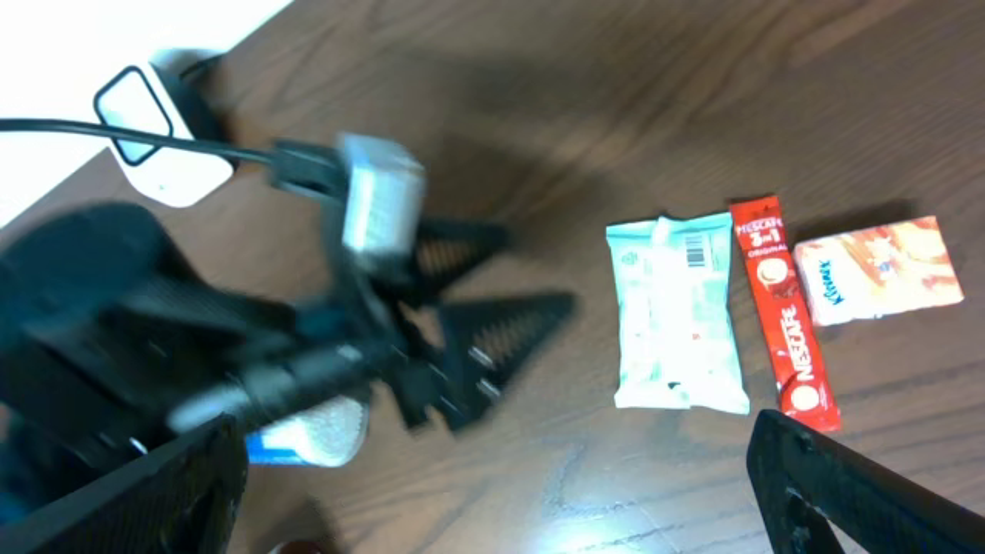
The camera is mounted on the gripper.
### Which way along the left-right axis of the frame is the hand from the packet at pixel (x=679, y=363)?
Left

### Using the wrist camera's axes, express the position of the packet at pixel (x=679, y=363) relative to the barcode at pixel (x=693, y=239) as left/right, up/down and forward/back distances. (in millimetres)
Left by 15 mm / down by 85 mm / back by 15 mm

